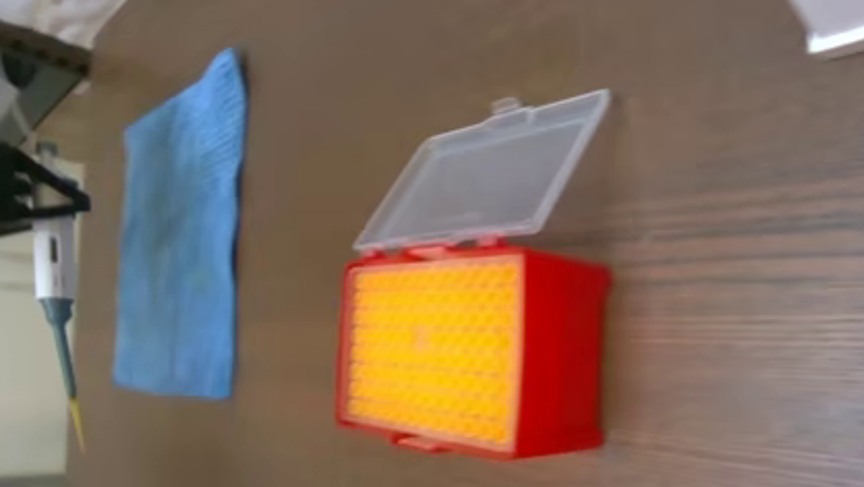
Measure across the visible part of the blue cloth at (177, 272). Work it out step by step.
Real span ≈ 30.3 cm
Edge pixels: (171, 395), (187, 89)
Apparent span = √((187 - 171)² + (395 - 89)²) = 306 px
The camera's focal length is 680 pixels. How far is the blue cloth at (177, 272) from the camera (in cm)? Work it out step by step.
Depth = focal length · real span / apparent span = 680 · 30.3 / 306 = 67.3 cm
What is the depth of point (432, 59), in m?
0.404
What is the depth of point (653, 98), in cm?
29.2
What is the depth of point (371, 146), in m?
0.444
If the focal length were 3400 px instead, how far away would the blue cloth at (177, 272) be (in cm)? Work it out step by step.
Depth = focal length · real span / apparent span = 3400 · 30.3 / 306 = 336.7 cm
